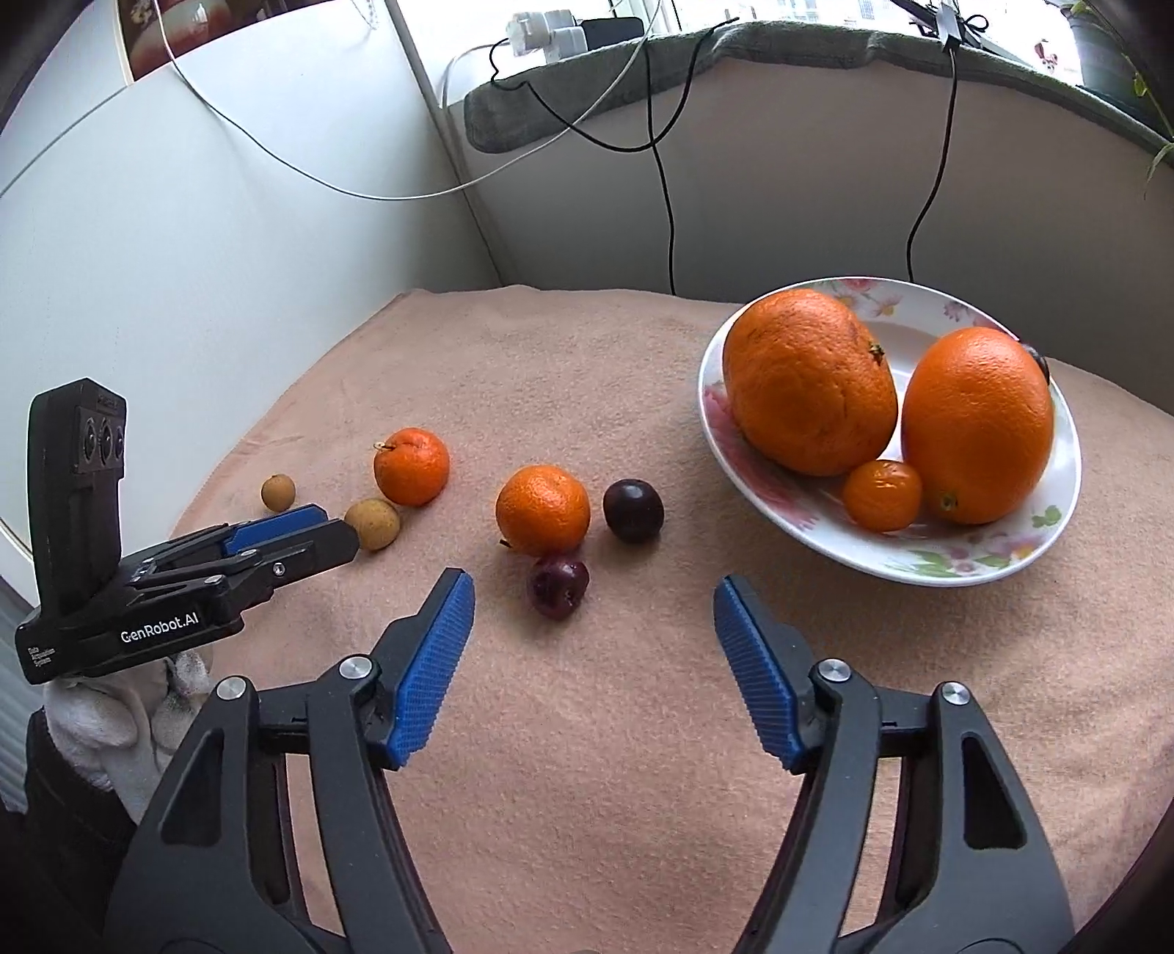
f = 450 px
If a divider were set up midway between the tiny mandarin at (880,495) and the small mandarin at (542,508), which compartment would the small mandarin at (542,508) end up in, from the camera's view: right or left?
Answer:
left
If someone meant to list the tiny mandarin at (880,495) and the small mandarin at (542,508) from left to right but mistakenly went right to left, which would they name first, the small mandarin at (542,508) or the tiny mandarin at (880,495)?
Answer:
the tiny mandarin
